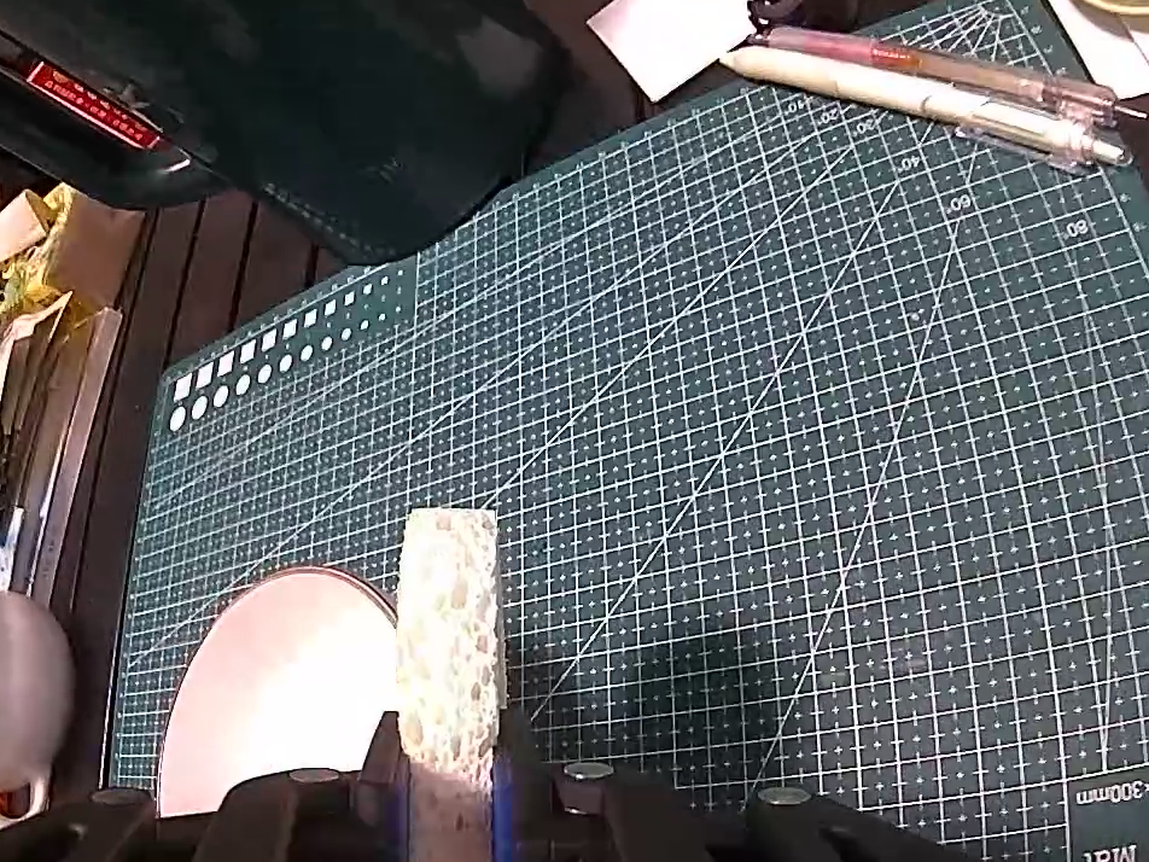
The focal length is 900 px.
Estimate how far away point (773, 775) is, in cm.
20.2
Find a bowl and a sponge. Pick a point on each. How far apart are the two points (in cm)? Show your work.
Bowl: pixel (274, 721), depth ≈ 24.1 cm
Sponge: pixel (449, 648), depth ≈ 12.5 cm
Gap across the image ≈ 6.2 cm
Depth gap = 24.1 − 12.5 = 11.6 cm
Straight-line distance = √(gap across the image² + depth gap²) = √(6.2² + 11.6²) = 13.2 cm
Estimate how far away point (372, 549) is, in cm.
32.1
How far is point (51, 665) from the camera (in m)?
0.414
